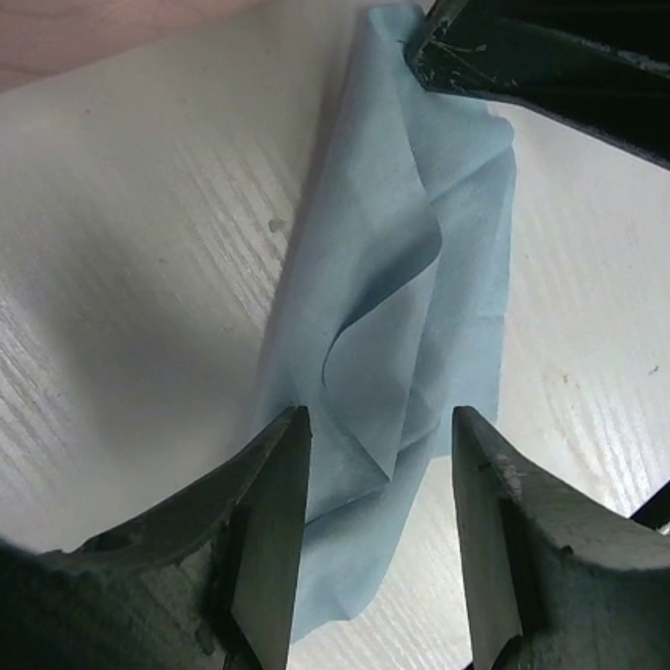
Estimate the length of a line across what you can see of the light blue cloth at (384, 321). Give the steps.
True span ≈ 15.7 cm
Edge pixels: (356, 613), (414, 11)
Span in the image = √((414 - 356)² + (613 - 11)²) = 605 px
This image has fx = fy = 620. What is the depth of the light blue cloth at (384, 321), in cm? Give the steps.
Distance from the camera = focal length × true span / span in the image = 620 × 15.7 / 605 = 16.1 cm
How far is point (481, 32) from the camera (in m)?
0.128
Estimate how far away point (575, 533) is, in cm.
7.5
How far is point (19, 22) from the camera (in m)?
0.077
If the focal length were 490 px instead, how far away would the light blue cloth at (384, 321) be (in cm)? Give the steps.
Distance from the camera = focal length × true span / span in the image = 490 × 15.7 / 605 = 12.7 cm
